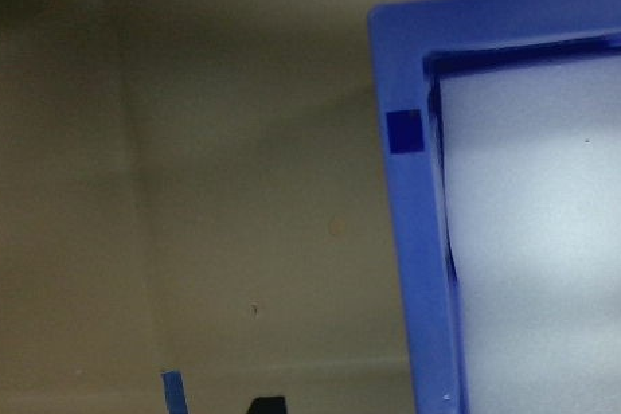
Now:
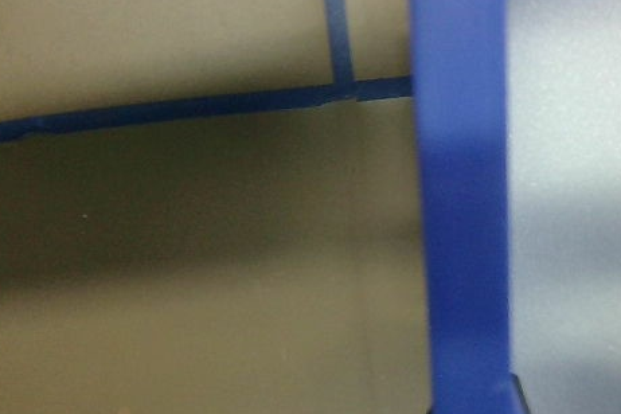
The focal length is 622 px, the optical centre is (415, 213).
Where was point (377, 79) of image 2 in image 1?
out of view
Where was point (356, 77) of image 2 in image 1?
out of view
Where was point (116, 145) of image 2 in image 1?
out of view
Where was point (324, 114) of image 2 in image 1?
out of view
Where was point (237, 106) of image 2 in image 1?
out of view
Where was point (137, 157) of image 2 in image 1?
out of view
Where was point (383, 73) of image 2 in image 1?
out of view
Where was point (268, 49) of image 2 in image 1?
out of view
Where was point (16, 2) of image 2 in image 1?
out of view
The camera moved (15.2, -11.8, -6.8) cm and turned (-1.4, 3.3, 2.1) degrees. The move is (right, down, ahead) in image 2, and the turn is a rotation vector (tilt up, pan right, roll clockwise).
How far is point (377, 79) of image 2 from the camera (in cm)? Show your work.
Same point in image 1: out of view, so can't triangulate
Estimated depth ≈ 31.5 cm
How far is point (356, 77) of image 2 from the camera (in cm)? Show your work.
Same point in image 1: out of view, so can't triangulate
Estimated depth ≈ 31.4 cm
